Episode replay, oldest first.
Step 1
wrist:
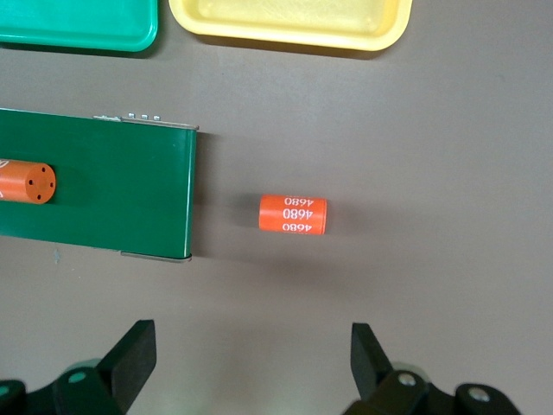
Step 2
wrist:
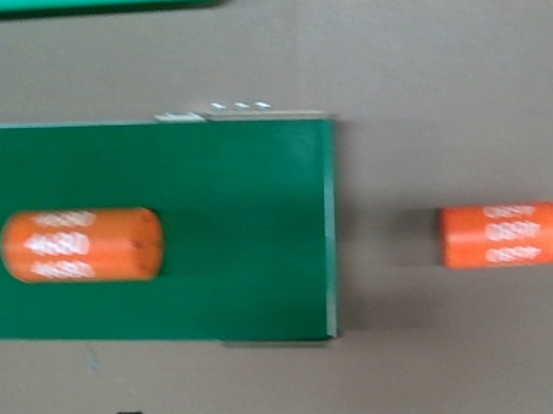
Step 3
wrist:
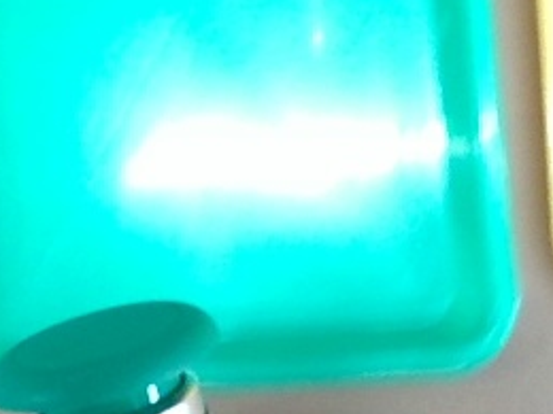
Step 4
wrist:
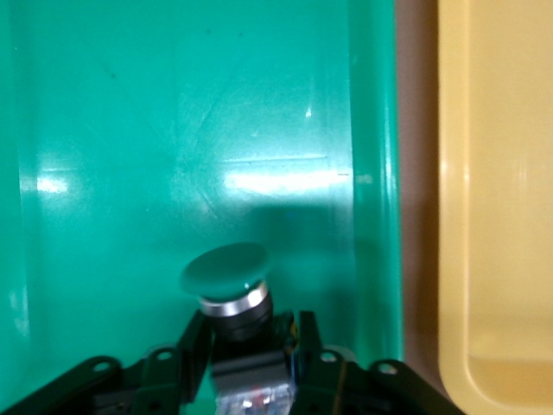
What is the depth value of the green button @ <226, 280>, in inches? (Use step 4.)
4.9 in
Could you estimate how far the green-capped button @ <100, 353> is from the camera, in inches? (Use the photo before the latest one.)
5.5 in
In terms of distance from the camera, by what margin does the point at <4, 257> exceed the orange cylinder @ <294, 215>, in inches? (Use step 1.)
3.8 in
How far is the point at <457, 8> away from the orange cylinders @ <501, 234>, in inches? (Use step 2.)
6.4 in
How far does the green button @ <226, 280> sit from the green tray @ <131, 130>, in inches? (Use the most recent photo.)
5.2 in
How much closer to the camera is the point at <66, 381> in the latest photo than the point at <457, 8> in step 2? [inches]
11.2 in
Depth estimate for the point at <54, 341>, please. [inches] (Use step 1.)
20.2 in
